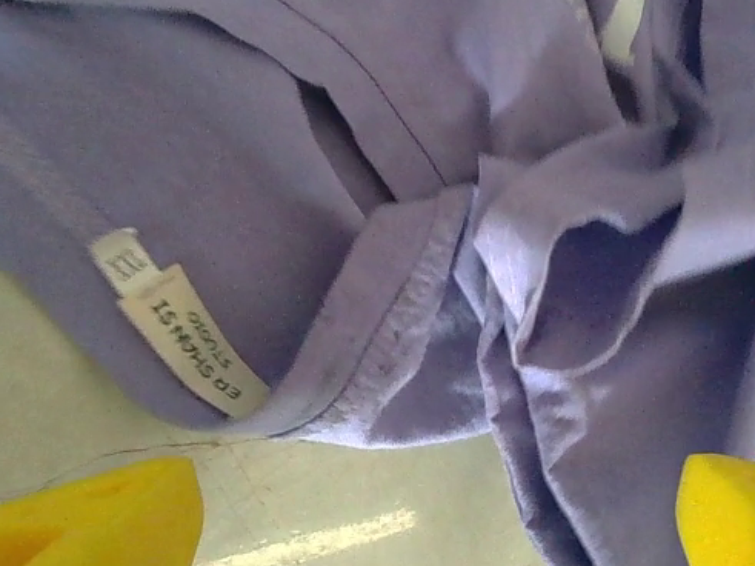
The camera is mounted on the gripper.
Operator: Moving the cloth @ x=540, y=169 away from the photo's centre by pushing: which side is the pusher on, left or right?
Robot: left
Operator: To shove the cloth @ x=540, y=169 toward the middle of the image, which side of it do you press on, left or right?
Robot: right
